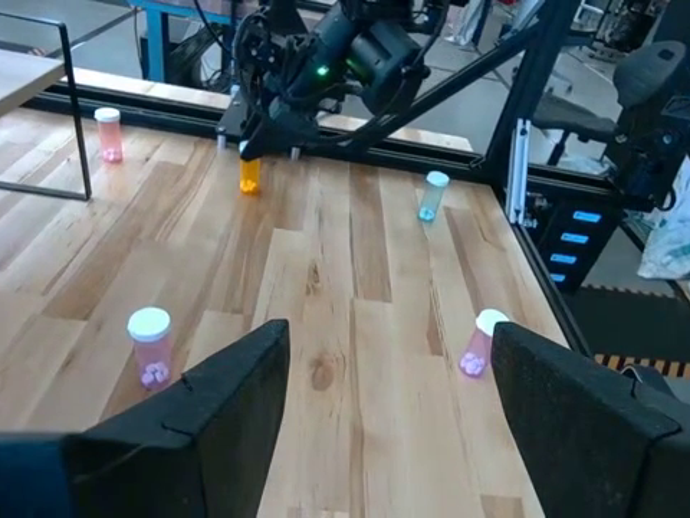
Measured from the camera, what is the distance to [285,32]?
24.56 inches

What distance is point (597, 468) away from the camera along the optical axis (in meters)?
0.07

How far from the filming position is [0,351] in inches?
13.99

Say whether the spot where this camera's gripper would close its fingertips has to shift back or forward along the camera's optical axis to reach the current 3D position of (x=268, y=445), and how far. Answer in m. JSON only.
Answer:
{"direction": "back", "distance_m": 0.023}

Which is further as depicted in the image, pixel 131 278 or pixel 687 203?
pixel 687 203

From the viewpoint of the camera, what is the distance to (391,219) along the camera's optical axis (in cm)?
59.8

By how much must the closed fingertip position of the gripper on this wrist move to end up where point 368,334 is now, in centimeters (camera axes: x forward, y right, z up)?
(32.4, 0.9, -5.0)

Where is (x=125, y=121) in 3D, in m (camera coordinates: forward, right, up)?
(0.677, -0.316, 0.198)

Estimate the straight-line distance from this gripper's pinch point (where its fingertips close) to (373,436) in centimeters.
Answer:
26.8

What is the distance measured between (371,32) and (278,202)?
22.7 centimetres

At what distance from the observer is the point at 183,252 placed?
481mm

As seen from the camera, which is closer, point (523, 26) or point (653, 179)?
point (523, 26)

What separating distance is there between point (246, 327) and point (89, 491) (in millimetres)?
388

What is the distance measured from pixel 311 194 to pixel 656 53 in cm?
203.2

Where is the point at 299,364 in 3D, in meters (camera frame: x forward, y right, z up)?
(0.392, -0.038, -0.089)

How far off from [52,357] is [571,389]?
0.39 m

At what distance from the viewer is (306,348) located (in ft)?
1.34

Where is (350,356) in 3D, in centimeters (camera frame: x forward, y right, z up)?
(40.9, 0.5, -8.5)

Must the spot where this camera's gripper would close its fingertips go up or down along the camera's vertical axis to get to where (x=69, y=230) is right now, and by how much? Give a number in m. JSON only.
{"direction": "up", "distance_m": 0.048}

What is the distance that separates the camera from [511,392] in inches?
3.76

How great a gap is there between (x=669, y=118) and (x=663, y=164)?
75mm

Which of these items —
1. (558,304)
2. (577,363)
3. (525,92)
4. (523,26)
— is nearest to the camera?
(577,363)

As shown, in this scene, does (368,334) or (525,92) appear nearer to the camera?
(368,334)

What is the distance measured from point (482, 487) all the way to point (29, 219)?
1.617 feet

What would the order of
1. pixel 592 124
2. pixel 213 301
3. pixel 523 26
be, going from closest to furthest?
1. pixel 213 301
2. pixel 523 26
3. pixel 592 124

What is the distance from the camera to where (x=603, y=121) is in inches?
80.84

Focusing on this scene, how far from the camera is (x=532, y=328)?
0.48 m
